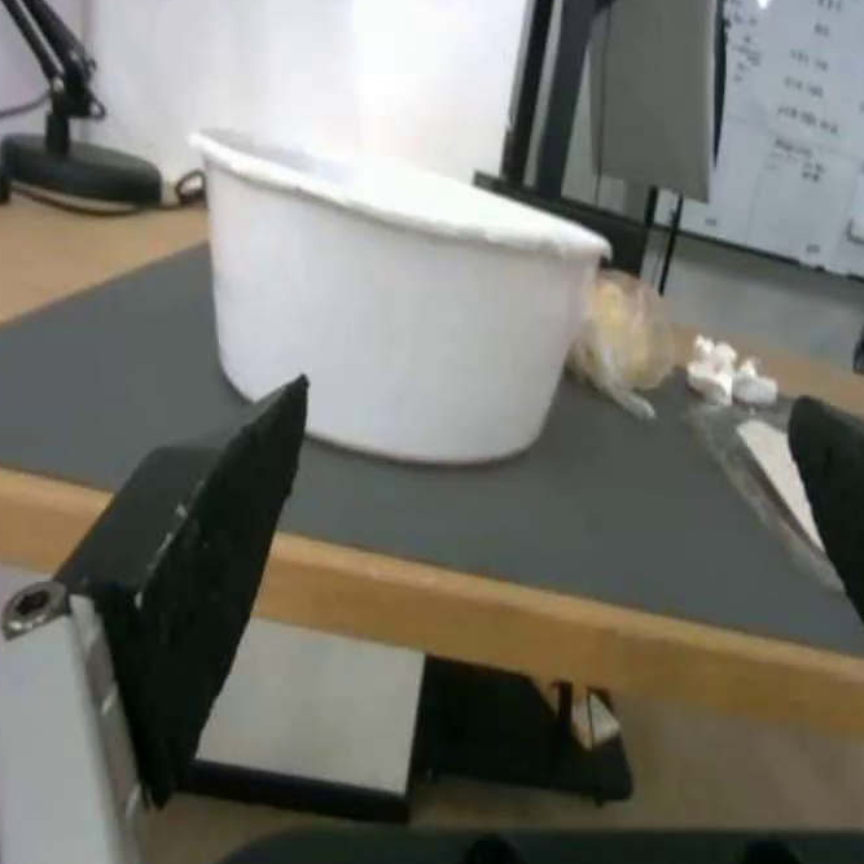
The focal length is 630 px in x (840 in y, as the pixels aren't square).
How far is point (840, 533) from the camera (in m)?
0.109
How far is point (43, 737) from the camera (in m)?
0.060
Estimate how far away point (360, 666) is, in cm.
104.4
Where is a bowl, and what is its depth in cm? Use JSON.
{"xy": [395, 315], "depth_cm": 26.6}
